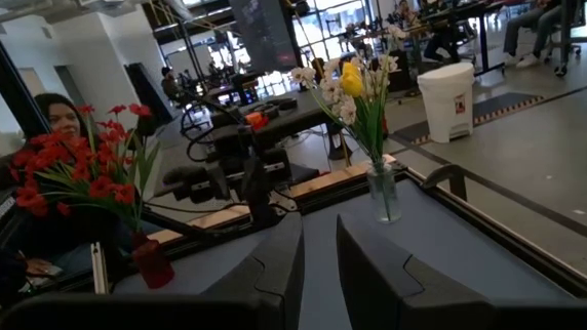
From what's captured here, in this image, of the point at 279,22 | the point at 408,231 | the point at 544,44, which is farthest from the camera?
the point at 544,44

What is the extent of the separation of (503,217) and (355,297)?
221.6cm

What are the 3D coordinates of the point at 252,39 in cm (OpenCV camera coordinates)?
(-16.8, -52.0, 138.4)

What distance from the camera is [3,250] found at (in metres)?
0.710

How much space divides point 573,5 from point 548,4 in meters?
0.281

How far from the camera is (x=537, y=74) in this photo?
4.103 m

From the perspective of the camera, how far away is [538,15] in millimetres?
4126

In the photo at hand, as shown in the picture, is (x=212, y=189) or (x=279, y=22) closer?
(x=212, y=189)

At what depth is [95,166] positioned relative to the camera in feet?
1.922

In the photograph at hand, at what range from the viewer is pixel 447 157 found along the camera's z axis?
281.4 cm

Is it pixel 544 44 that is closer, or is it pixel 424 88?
pixel 424 88

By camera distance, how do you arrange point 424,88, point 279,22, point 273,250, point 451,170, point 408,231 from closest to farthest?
point 273,250 → point 408,231 → point 451,170 → point 279,22 → point 424,88

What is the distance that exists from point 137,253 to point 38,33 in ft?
19.378

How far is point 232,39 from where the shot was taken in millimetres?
4934

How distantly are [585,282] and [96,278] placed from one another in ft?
2.756

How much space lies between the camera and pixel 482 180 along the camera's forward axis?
92.26 inches

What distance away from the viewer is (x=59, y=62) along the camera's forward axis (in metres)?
5.083

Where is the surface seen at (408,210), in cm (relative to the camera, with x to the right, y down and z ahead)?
(24.4, 9.7, 70.5)

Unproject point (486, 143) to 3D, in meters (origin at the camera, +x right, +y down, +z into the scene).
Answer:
(1.637, -0.177, 2.826)

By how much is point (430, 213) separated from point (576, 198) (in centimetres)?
183.3

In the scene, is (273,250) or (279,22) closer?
(273,250)

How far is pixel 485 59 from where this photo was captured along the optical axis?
443.8 centimetres

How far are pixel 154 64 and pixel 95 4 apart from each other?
3.739 feet
